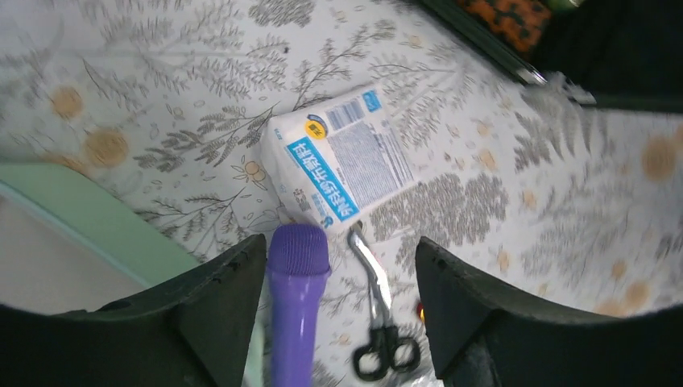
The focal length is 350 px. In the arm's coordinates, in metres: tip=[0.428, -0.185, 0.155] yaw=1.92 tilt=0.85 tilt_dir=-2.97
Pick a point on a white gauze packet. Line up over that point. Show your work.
White gauze packet: pixel (337, 165)
Going straight down, the gripper lands at: (309, 214)
Offset right in the picture ≈ 0.021 m
Offset up in the picture ≈ 0.037 m
Picture right, in the arm's axes = (cos(yaw), sin(yaw)) = (cos(1.92), sin(1.92)) = (-0.342, 0.940)
Picture up, in the arm's axes = (-sin(yaw), cos(yaw)) = (-0.940, -0.342)
Move = offset right × picture right + offset up × picture up = 0.021 × (-0.342, 0.940) + 0.037 × (-0.940, -0.342) = (-0.042, 0.007) m
Target = tip + move = (0.428, -0.185) + (-0.042, 0.007) = (0.386, -0.178) m
Length of the move = √((-0.042)² + 0.007²) = 0.043 m
Lined up before moving (within 0.02 m)? 0.043 ≥ 0.02, so no
